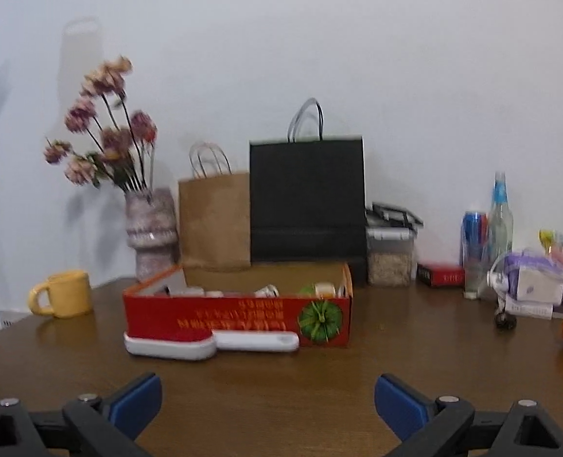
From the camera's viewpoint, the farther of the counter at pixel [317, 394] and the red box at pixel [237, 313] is the red box.
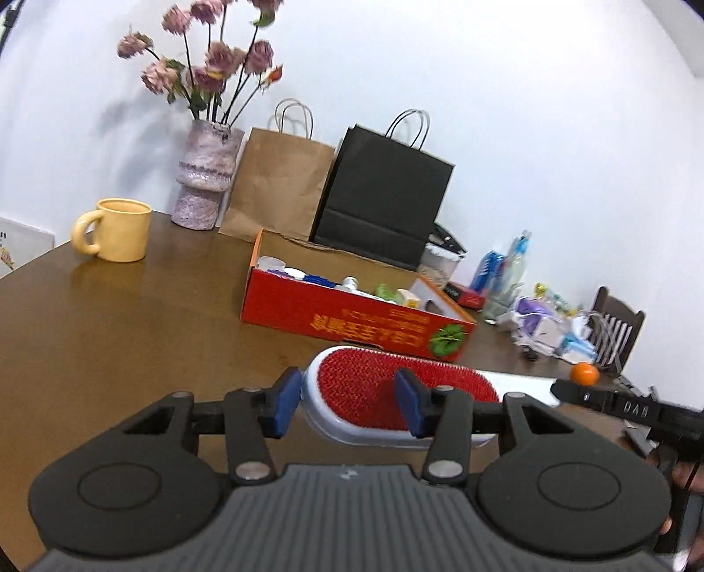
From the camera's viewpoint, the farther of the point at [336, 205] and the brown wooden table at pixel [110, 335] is the point at [336, 205].
